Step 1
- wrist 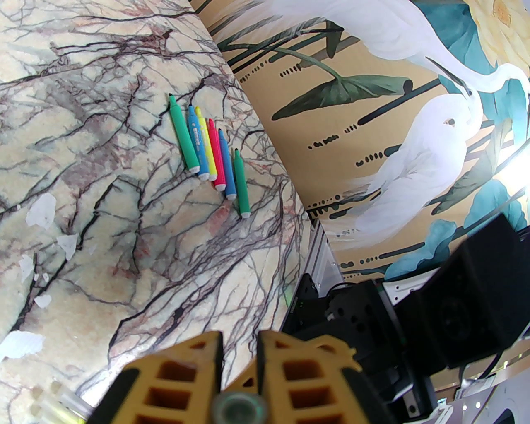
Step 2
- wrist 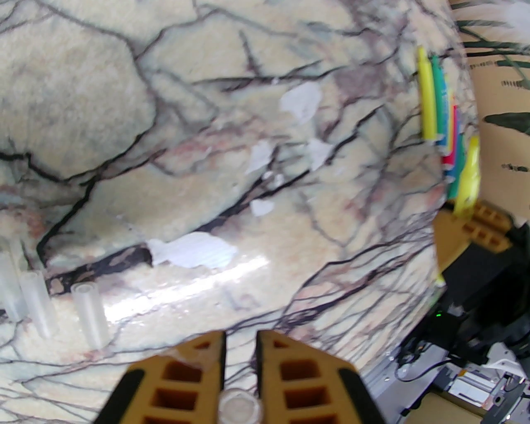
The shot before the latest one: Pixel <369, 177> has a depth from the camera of 0.634 metres.
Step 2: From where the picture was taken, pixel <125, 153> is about 0.126 metres away.
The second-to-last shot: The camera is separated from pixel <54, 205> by 0.198 metres.
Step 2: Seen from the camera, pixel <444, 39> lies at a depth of 0.282 metres.
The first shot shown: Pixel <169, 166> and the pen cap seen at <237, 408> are 0.309 metres apart.
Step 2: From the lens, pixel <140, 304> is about 0.140 metres away.
